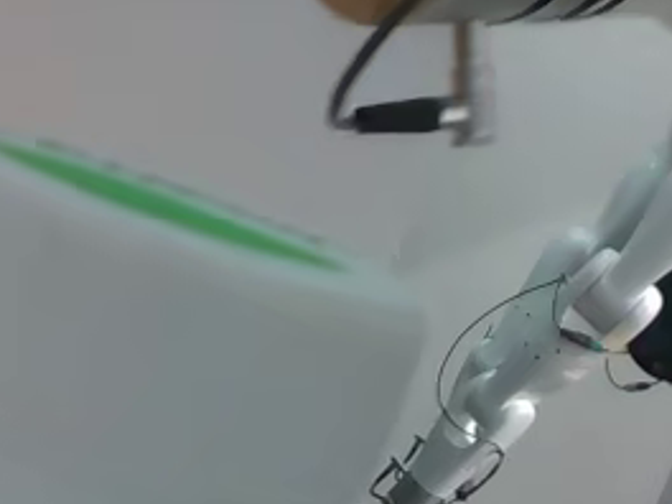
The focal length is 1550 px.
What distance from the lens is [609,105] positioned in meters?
2.725

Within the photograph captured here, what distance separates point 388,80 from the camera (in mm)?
804

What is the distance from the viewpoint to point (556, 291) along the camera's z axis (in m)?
1.985

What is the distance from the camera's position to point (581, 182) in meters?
2.747

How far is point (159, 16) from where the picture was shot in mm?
799

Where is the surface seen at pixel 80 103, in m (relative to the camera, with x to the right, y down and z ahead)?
(-0.133, -0.078, 0.806)

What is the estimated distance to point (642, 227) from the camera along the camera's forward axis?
1928mm

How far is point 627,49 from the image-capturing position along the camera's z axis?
8.889 feet

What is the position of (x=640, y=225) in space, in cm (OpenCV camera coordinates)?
(37.2, -3.1, 195.0)

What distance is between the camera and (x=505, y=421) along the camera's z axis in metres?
1.945

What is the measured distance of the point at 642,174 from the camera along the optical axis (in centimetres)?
207.8

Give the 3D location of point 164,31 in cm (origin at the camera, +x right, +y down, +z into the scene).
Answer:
(-8.8, -11.3, 80.0)

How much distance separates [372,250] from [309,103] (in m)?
0.083
